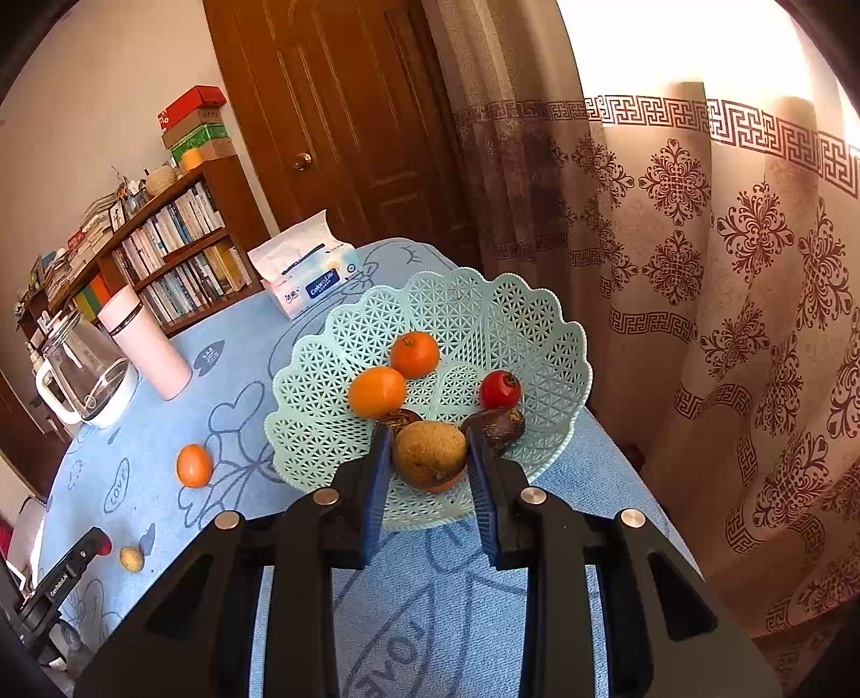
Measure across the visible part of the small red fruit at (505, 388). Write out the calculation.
Physical size ≈ 2.8 cm
Edges: (479, 391), (520, 387)
Size in pixels = √((520 − 479)² + (391 − 387)²) = 41 px
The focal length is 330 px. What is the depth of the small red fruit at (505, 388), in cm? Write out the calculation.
Distance from the camera = focal length × physical size / size in pixels = 330 × 2.8 / 41 = 22.5 cm
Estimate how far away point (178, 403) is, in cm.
34.2
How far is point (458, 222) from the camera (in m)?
1.246
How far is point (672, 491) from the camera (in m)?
0.512
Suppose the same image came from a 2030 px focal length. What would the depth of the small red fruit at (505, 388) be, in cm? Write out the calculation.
Distance from the camera = focal length × physical size / size in pixels = 2030 × 2.8 / 41 = 138.6 cm
